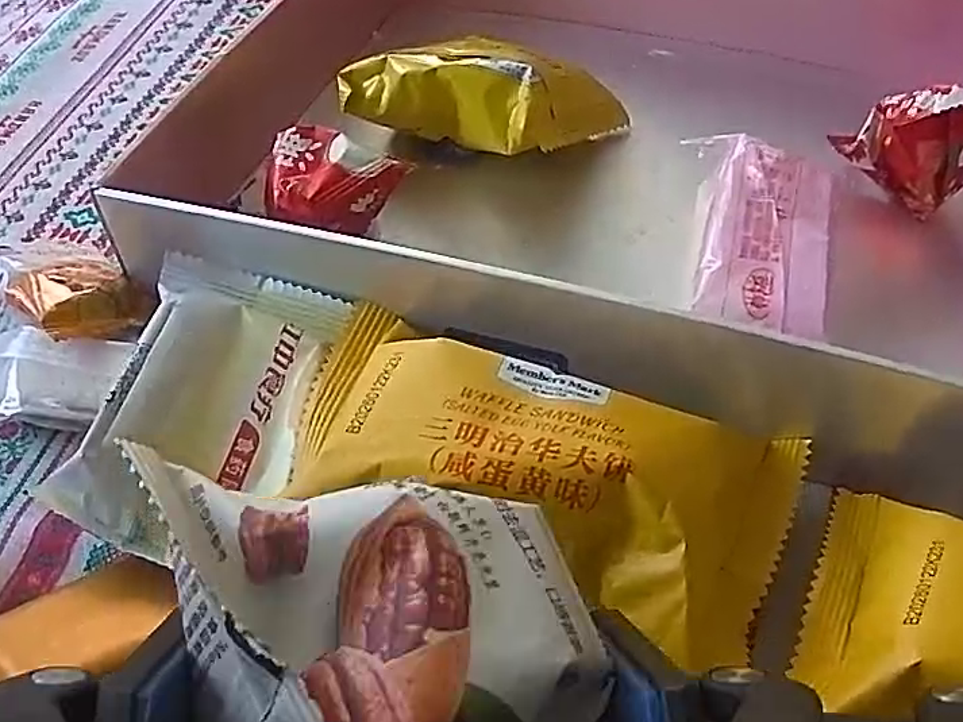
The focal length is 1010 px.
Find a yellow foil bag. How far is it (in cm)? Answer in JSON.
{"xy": [663, 508], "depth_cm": 19.1}
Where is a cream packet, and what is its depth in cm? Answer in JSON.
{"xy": [386, 641], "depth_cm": 10.9}
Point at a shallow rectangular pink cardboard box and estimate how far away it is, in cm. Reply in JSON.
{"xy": [716, 69], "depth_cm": 35.1}
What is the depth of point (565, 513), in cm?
19.3
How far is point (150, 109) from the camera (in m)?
0.388
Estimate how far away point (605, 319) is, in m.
0.224
